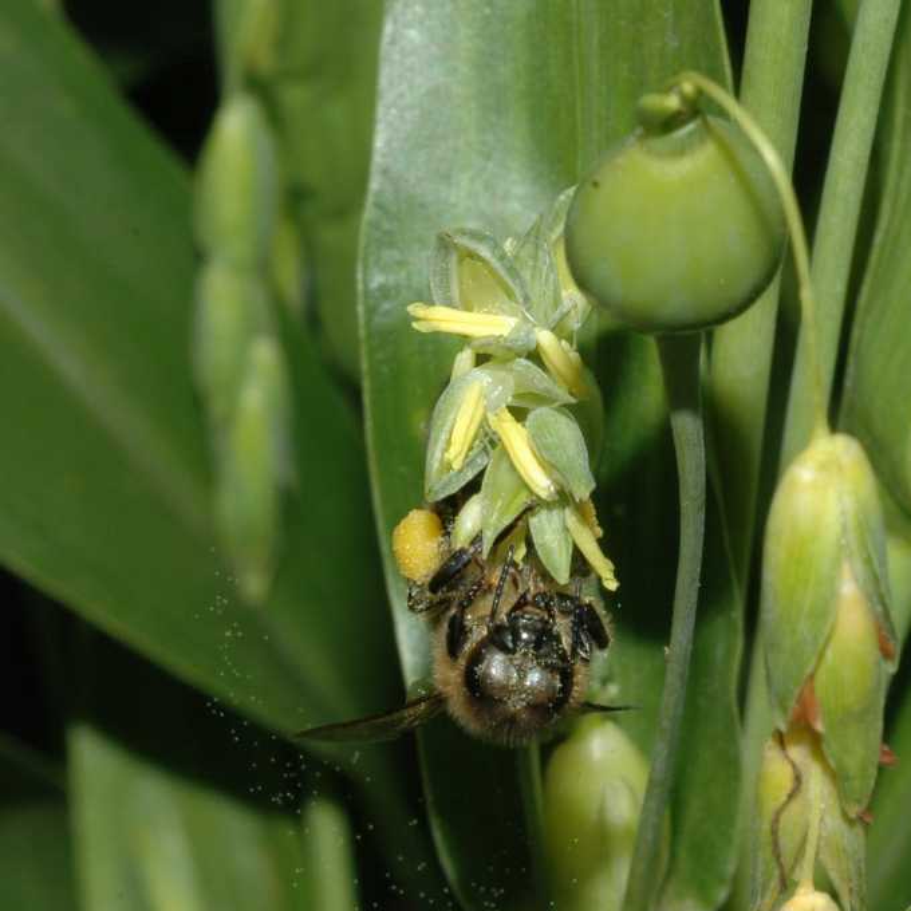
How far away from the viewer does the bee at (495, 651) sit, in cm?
10.8 centimetres
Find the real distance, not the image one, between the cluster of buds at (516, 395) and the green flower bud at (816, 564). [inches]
0.5 inches
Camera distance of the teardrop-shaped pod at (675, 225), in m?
0.088 metres
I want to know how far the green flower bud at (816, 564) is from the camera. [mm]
97 millimetres
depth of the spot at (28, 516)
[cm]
12.8 centimetres
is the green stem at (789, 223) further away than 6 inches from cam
No
